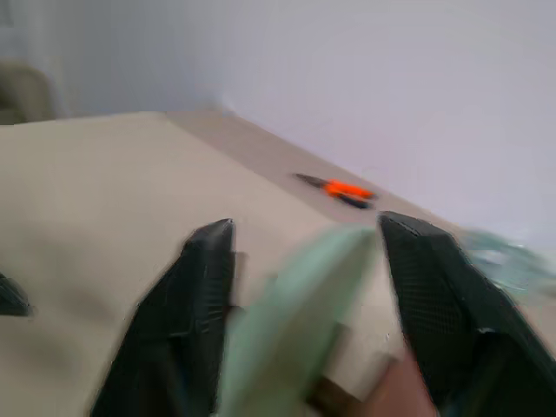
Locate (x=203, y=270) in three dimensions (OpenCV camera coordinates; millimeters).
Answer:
(-14, 13, 71)

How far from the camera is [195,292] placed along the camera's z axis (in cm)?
6.6

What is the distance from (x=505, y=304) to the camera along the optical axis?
2.41 inches

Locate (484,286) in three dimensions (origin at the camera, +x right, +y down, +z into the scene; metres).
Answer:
(0.040, 0.015, 0.064)

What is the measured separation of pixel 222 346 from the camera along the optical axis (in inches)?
3.18

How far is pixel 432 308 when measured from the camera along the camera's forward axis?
69 mm

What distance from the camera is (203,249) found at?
7.6cm

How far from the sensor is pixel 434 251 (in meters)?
0.071

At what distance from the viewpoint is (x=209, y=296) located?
0.071 meters

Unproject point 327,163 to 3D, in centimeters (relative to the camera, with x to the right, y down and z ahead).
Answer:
(12.4, -10.0, 77.8)

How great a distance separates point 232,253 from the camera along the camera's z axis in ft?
0.314

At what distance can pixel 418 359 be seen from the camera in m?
0.075
